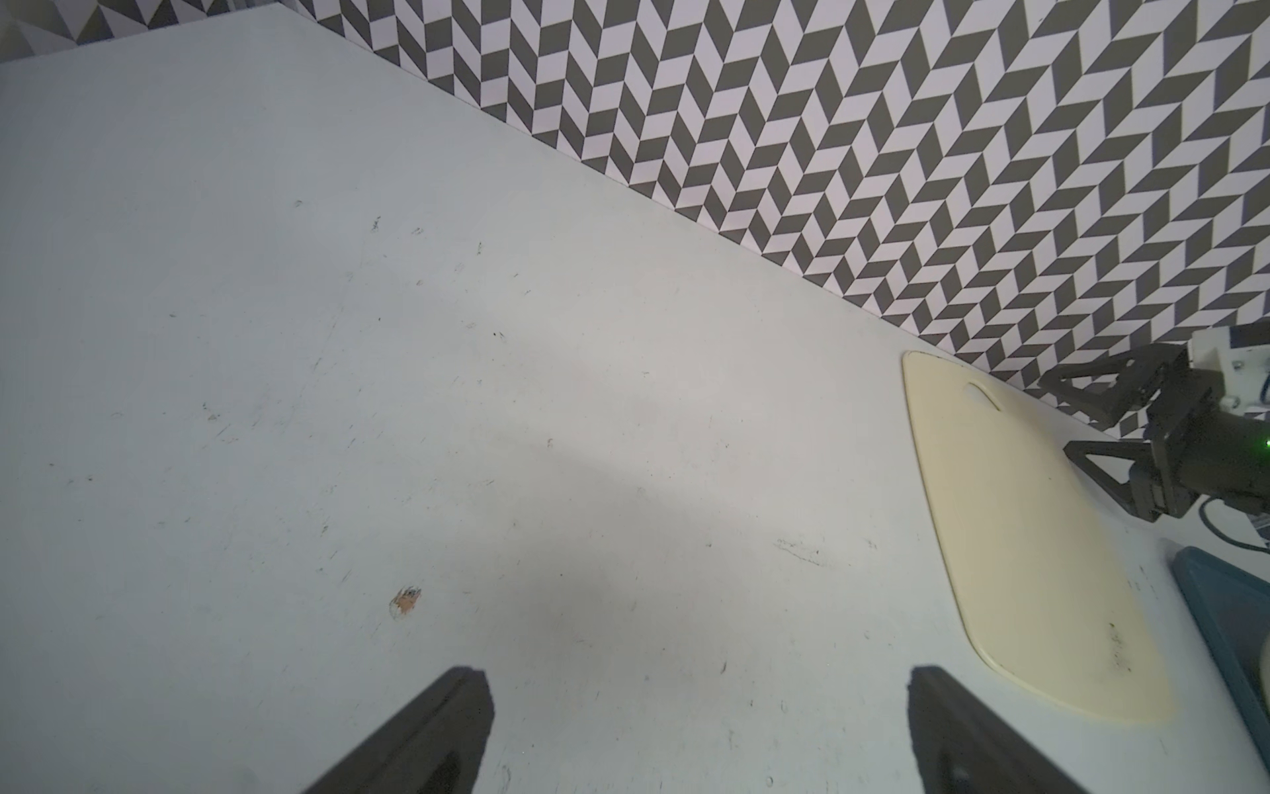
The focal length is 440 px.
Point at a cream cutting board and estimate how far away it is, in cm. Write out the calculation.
Location: (1016, 535)
Endpoints: (955, 366), (1090, 715)
Size in the image = √((1090 - 955)² + (715 - 366)²) = 374 px
Actual size ≈ 32.3 cm
Distance = focal length × actual size / size in the image = 440 × 32.3 / 374 = 38.0 cm
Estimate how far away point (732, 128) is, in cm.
41.4
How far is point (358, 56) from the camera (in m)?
0.416
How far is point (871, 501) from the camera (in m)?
0.327
